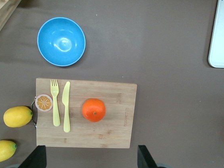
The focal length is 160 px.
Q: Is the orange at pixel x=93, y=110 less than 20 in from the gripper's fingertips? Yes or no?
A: Yes
